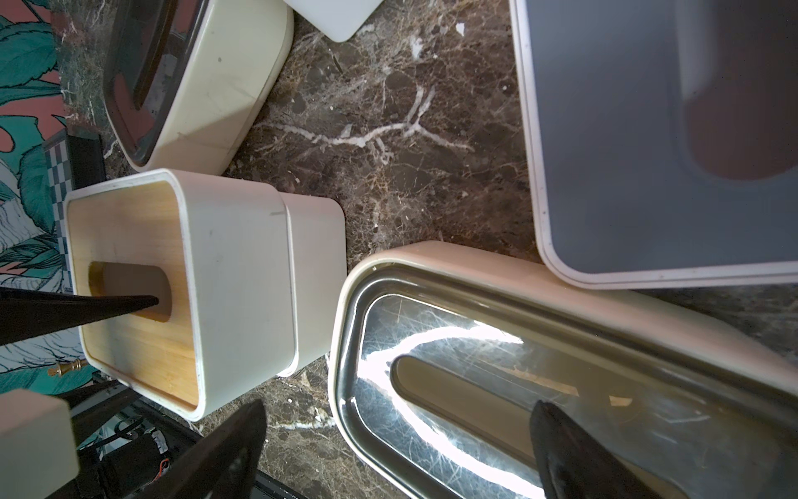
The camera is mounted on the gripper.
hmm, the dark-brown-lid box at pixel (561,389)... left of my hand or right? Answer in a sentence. The lateral correction needed for the dark-brown-lid box at pixel (561,389) is to the right.
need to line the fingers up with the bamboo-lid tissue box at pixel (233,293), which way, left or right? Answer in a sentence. The bamboo-lid tissue box at pixel (233,293) lies to the gripper's left.
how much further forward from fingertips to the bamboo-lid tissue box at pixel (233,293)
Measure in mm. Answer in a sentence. In the pointing direction, the distance still to close between the jaws and the bamboo-lid tissue box at pixel (233,293) is 63 millimetres.
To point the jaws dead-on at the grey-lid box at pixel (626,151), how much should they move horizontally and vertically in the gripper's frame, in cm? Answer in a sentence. The in-plane displacement from the gripper axis to the grey-lid box at pixel (626,151) amounts to 8.2 centimetres to the right and 7.5 centimetres up.
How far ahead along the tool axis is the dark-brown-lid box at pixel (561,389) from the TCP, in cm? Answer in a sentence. Moving straight along its axis, the tool tip reaches the level of the dark-brown-lid box at pixel (561,389) after 1.5 centimetres.
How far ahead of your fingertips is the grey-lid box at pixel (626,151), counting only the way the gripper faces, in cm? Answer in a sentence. Counting only the direction the gripper points, the grey-lid box at pixel (626,151) is ahead of the jaw tips by 4.3 centimetres.
